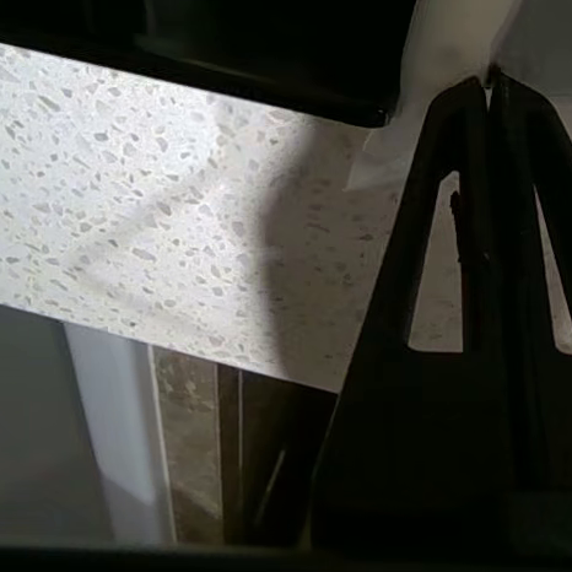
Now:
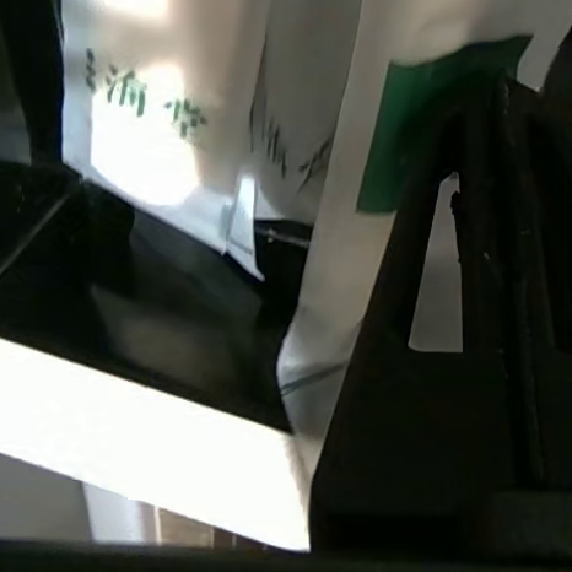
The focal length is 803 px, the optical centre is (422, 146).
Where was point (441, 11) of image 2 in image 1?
out of view
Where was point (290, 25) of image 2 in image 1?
out of view
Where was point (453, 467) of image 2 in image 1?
on the gripper
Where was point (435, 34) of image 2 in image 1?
out of view
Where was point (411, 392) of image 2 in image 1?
on the gripper
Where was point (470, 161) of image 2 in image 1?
on the gripper
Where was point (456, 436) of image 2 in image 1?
on the gripper
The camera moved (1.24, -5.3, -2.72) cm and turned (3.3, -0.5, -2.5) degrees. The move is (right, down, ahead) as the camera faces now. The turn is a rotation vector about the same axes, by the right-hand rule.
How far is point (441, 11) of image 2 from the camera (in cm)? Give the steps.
In image 1: out of view, so can't triangulate
Estimated depth ≈ 11.3 cm
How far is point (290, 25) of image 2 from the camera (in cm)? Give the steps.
In image 1: out of view, so can't triangulate
Estimated depth ≈ 12.7 cm
